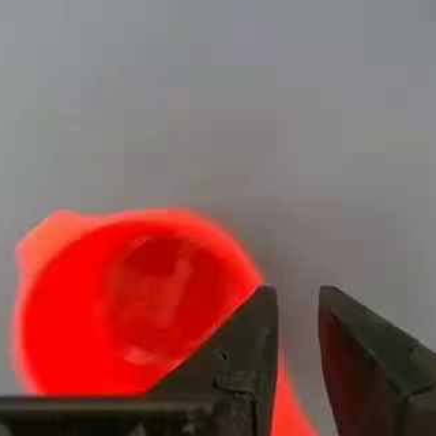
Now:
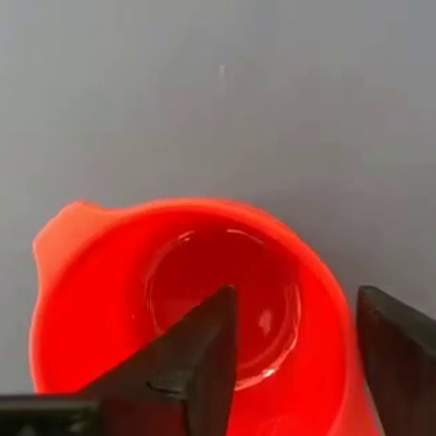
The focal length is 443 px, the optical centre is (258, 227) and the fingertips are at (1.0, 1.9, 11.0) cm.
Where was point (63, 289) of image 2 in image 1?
[46, 286]
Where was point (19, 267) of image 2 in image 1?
out of view
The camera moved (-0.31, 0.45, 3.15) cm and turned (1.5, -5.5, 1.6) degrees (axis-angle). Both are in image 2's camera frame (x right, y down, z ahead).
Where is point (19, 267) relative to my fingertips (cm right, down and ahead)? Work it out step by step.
Match in image 1: out of view, so can't triangulate
Depth by eye ≈ 15.0 cm
Right of the camera = (x − centre x) × depth / focal length = (19 − 258) × 15.0 / 443 = -8.1 cm
Down from the camera = (y − centre y) × depth / focal length = (267 − 227) × 15.0 / 443 = 1.4 cm
From the fingertips = (right, down, depth) − fingertips = (-8.1, 1.4, 15.0) − (1.0, 1.9, 11.0) = (-9.1, -0.5, 4.0) cm
Between the fingers? no
